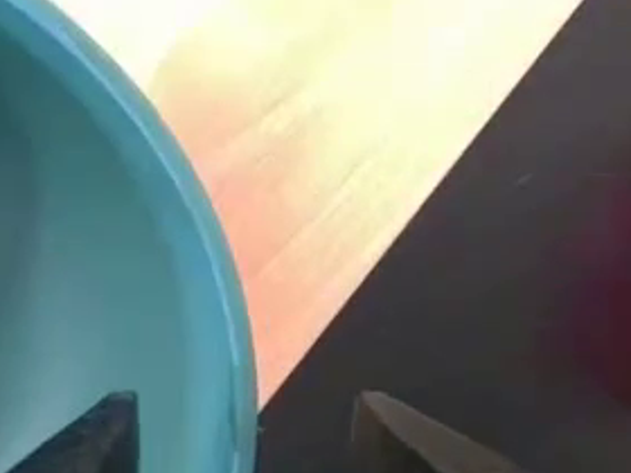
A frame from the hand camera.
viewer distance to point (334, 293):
18.5 cm
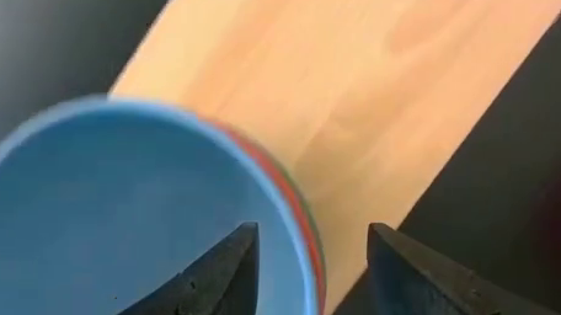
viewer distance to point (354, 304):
28.3 cm
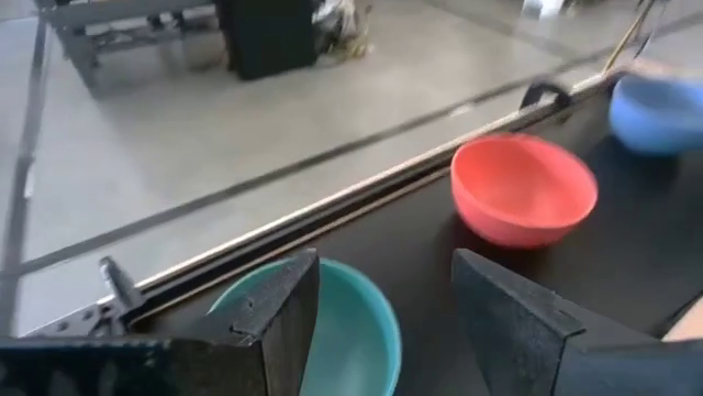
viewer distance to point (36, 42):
317.1 cm
